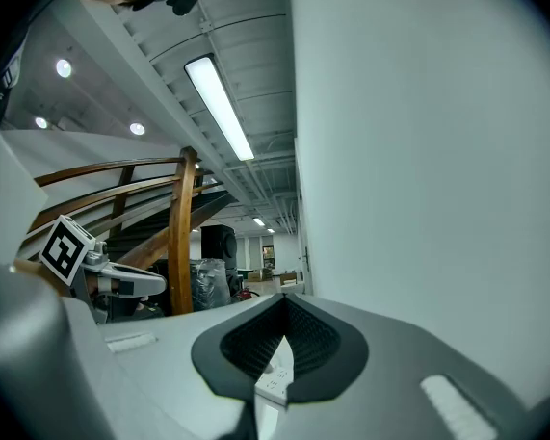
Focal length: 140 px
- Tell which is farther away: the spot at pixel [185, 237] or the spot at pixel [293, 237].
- The spot at pixel [293, 237].
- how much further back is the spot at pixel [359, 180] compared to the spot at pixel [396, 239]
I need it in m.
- 0.09 m.
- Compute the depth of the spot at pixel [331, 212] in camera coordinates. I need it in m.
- 0.44 m.
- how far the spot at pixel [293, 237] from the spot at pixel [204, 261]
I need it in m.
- 3.10 m.
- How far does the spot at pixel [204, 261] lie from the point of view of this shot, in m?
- 1.69 m.
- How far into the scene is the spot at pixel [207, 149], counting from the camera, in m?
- 1.68 m.
